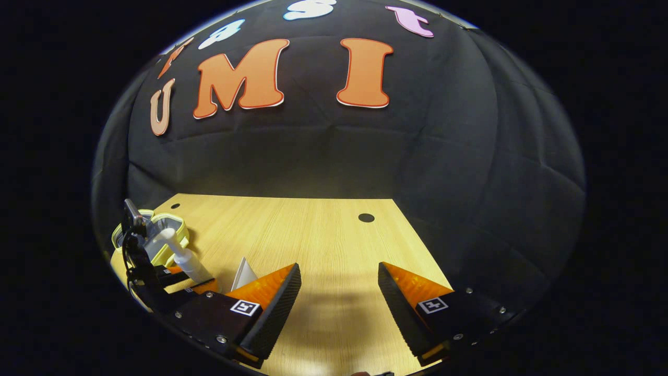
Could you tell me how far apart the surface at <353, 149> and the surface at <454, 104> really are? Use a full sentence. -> From the surface at <353, 149> to the surface at <454, 104> it is 42.2cm.
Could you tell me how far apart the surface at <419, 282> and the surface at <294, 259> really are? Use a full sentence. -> From the surface at <419, 282> to the surface at <294, 259> it is 33.0cm.
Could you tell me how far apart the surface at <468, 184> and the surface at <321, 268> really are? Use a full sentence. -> From the surface at <468, 184> to the surface at <321, 268> it is 55.4cm.
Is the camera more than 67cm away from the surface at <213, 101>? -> no
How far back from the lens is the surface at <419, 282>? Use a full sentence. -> From the viewpoint of this photo, the surface at <419, 282> is 9.8cm away.
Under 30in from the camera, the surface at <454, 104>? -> yes
